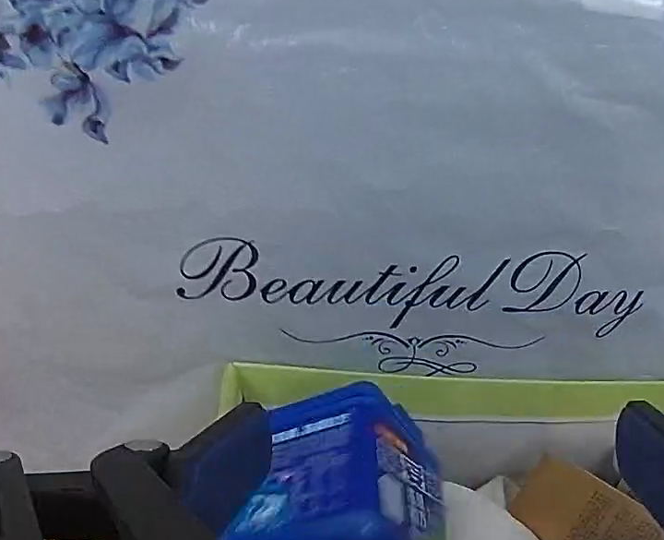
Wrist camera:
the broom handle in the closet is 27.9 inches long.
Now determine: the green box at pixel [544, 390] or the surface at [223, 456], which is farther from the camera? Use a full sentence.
Of the pair the green box at pixel [544, 390] and the surface at [223, 456], the one farther out is the green box at pixel [544, 390].
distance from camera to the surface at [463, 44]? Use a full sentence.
The distance between the lens and the surface at [463, 44] is 20.2 centimetres.
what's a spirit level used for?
it's used to check whether a surface is perfectly horizontal or vertical.
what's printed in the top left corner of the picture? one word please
flowers
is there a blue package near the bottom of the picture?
yes, there's a blue package near the bottom.
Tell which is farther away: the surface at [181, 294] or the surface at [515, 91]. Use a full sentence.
Of the surface at [181, 294] and the surface at [515, 91], the one with the larger depth is the surface at [181, 294].
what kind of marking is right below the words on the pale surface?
a dark, curly flourish
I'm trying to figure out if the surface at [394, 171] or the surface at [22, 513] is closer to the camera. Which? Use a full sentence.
In the depth comparison of the surface at [394, 171] and the surface at [22, 513], the closer one is the surface at [22, 513].
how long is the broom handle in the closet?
the broom handle is 27.9 inches long.
